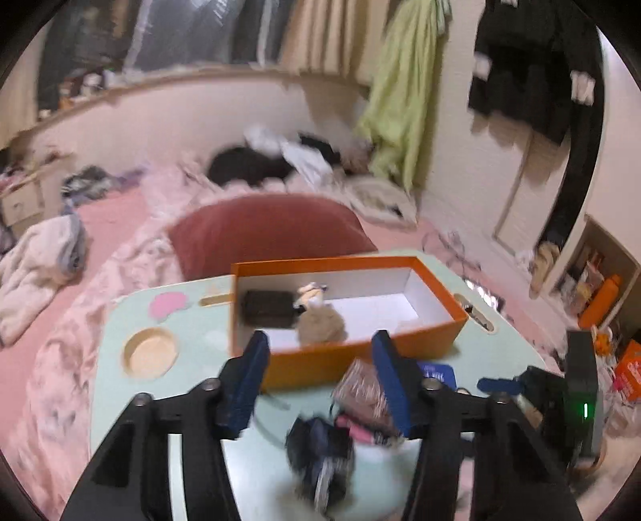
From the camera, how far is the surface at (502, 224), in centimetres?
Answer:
Close to 72.3cm.
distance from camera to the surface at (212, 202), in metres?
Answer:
The surface at (212, 202) sits about 0.792m away.
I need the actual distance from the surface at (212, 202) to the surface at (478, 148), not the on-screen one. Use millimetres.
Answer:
About 1025mm apart.
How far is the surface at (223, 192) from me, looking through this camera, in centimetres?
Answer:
Somewhere near 87.7cm.
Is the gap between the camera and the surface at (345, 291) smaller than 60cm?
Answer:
yes
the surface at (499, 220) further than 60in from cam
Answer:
no
